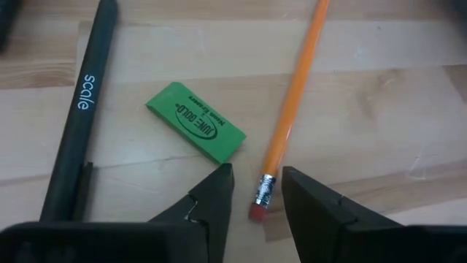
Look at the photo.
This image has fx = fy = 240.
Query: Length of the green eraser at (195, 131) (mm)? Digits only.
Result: 41
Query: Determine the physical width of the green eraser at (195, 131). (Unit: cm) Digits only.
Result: 1.8
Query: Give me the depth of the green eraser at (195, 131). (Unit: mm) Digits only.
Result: 100
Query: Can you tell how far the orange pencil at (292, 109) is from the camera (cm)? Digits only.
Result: 11.5
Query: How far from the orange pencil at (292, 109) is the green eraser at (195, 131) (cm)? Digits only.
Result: 4.9
